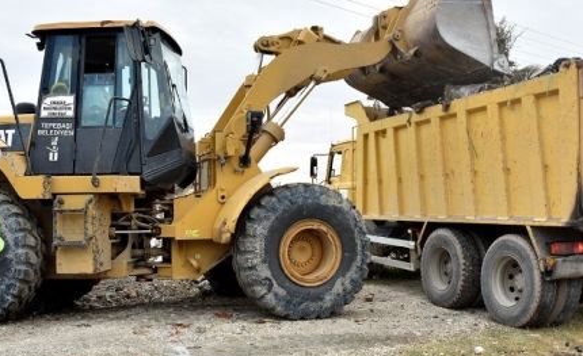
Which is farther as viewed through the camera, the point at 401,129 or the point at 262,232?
the point at 401,129

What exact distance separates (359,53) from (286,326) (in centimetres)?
301

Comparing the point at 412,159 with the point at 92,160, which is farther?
the point at 412,159

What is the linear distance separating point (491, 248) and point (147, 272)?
11.5 feet

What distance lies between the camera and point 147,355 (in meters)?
5.36

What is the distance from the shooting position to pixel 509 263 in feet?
23.1

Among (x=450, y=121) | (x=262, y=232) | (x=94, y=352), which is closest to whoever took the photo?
(x=94, y=352)

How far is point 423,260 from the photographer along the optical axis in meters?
8.43

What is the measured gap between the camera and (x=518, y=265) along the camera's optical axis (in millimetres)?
6926

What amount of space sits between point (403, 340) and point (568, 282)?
1733 millimetres

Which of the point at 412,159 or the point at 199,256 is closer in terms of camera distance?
the point at 199,256

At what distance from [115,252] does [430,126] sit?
3870mm

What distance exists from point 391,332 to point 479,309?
2.00 meters

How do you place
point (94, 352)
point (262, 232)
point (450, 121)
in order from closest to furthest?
1. point (94, 352)
2. point (262, 232)
3. point (450, 121)

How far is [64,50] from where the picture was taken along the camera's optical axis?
6875mm

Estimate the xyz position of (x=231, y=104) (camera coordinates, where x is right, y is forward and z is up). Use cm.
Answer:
(-64, 734, 78)

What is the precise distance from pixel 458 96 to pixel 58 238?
177 inches

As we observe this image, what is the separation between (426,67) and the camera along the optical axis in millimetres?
7591

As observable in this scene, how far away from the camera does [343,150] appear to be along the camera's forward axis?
1098 cm

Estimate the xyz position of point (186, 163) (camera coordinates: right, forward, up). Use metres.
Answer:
(-1.09, 7.20, 0.16)

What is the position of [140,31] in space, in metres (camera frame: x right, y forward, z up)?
(-1.43, 6.57, 1.39)

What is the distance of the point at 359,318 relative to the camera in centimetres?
694

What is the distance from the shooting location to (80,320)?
6933 mm
